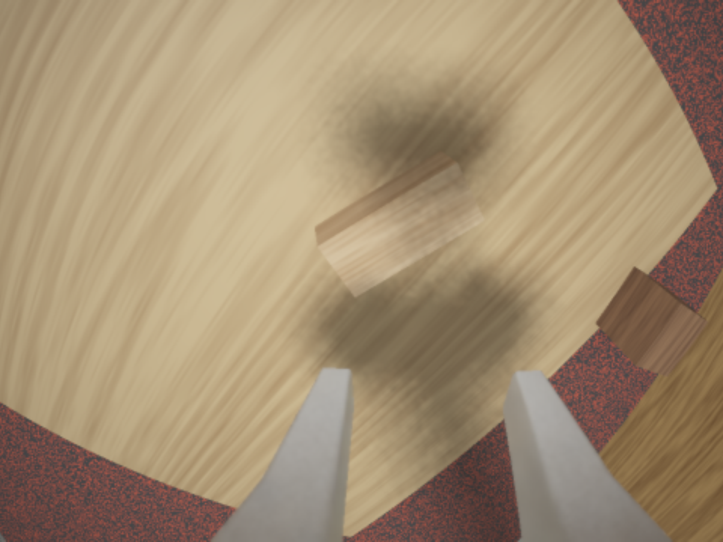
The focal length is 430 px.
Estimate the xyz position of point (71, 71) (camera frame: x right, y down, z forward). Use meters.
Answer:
(-0.114, -0.076, 0.129)

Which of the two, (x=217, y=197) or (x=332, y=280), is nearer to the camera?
(x=217, y=197)

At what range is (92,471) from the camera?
0.766 ft

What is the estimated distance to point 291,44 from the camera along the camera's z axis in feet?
0.462

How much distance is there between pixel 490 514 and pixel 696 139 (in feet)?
1.117

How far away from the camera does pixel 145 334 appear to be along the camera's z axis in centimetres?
18.9

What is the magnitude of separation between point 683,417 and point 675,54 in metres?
0.508

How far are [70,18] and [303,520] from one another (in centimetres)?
17.9

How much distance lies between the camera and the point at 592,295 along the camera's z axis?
0.223 m

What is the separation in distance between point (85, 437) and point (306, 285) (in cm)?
17.9

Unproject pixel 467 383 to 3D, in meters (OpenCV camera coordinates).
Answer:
(0.061, 0.065, 0.238)

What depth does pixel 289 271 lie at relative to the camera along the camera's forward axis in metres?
0.186

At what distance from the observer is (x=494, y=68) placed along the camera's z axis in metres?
0.155

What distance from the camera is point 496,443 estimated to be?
0.276 meters

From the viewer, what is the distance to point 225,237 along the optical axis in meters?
0.173

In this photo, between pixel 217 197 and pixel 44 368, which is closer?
pixel 217 197
